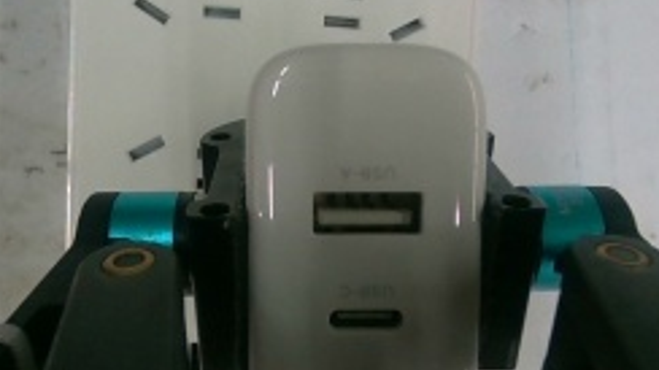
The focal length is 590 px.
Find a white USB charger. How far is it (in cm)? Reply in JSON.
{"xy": [360, 241], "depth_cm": 8.0}
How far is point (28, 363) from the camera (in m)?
0.069
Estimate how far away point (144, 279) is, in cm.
7.0
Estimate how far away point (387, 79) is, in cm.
7.7
